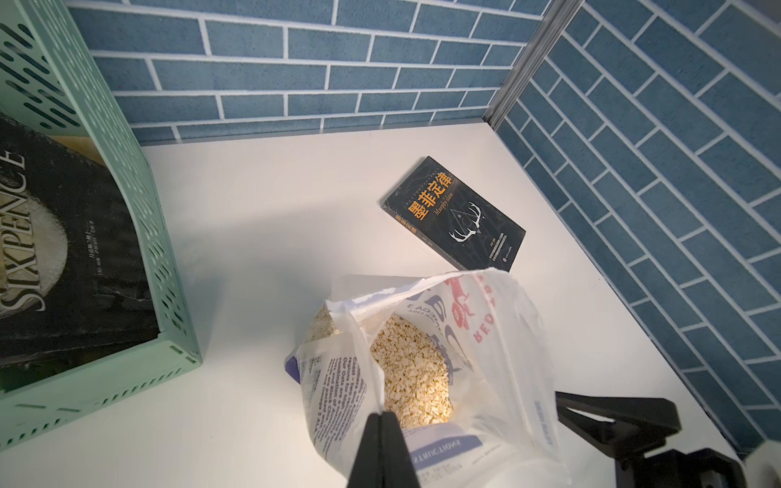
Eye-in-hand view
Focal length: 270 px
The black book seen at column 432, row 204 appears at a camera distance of 43.1 centimetres.
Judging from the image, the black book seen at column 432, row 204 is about 21.0 centimetres long.
